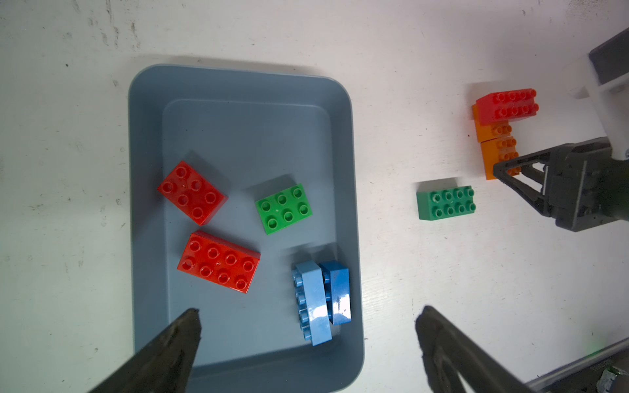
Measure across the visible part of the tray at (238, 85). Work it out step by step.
Physical size ≈ 18.8 cm
Opposite edges: (130, 230), (357, 226)
Size in pixels = sqrt((357 - 130)^2 + (230 - 226)^2) = 227 px
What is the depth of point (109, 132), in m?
0.200
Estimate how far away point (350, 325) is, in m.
0.221
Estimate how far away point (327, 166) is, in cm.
24.4
